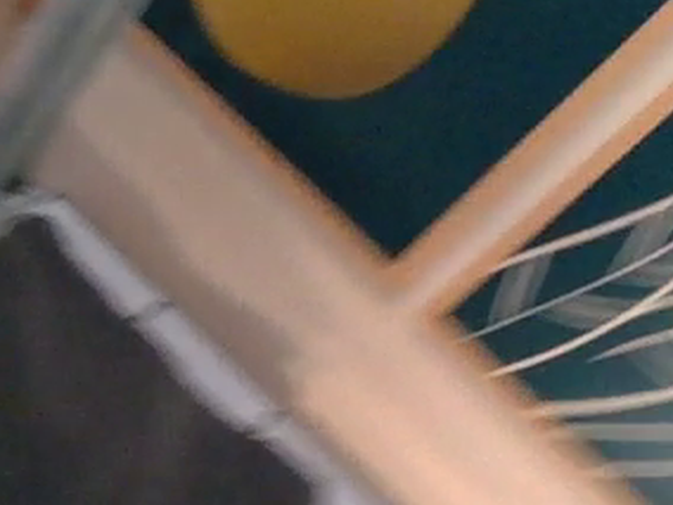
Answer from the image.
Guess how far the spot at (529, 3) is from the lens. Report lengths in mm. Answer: 515 millimeters
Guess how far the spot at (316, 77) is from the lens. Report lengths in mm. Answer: 553 millimeters
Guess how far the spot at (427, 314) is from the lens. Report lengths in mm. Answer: 572 millimeters
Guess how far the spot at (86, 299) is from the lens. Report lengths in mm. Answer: 466 millimeters
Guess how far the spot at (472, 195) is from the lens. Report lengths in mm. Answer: 548 millimeters
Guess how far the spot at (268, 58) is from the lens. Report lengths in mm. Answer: 557 millimeters
